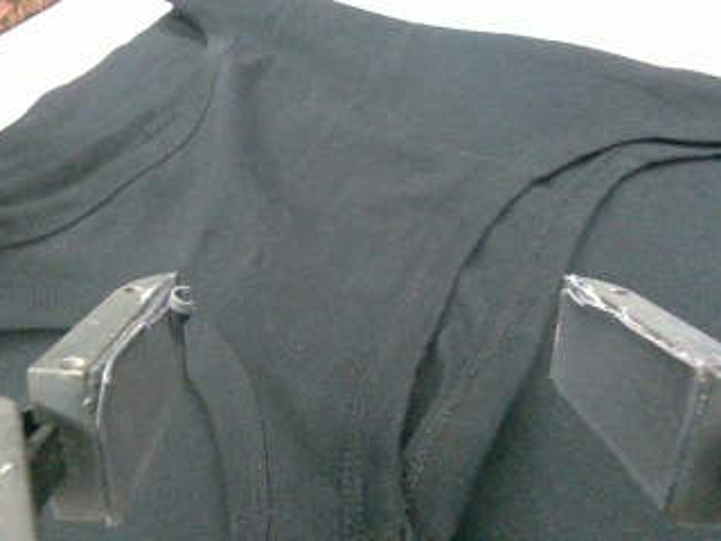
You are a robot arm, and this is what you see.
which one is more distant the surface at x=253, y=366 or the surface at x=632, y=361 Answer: The surface at x=253, y=366.
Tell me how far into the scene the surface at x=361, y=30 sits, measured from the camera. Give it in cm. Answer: Approximately 30.6 centimeters.
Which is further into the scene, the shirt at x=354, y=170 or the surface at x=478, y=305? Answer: The shirt at x=354, y=170.
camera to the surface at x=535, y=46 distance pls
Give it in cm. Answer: Approximately 28.9 centimeters.
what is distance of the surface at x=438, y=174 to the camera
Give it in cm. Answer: Approximately 22.4 centimeters.
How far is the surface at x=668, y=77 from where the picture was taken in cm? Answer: Approximately 26.7 centimeters.
